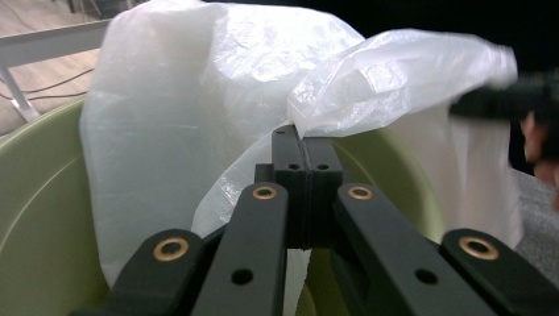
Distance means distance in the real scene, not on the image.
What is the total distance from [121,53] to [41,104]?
1984mm

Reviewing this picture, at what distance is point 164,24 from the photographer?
17.9 centimetres

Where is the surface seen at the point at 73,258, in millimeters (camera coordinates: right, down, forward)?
(-128, 62, 176)

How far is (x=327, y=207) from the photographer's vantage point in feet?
0.294

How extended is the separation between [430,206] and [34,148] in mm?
204

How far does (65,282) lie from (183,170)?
0.095 meters

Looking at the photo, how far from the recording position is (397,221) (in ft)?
0.215

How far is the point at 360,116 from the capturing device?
0.125m

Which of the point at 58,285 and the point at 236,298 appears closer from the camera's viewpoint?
the point at 236,298

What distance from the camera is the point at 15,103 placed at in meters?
1.596

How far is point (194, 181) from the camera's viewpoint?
0.612ft

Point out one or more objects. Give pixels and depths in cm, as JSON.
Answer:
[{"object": "bag", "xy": [198, 99], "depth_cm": 18.4}]

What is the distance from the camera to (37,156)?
156 mm

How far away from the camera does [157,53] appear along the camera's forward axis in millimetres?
178

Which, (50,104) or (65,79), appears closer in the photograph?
(50,104)

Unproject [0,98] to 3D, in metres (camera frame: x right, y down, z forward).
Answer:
(-1.606, -0.346, 1.640)

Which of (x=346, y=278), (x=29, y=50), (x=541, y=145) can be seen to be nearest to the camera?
(x=346, y=278)

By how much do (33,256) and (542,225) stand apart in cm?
160.5
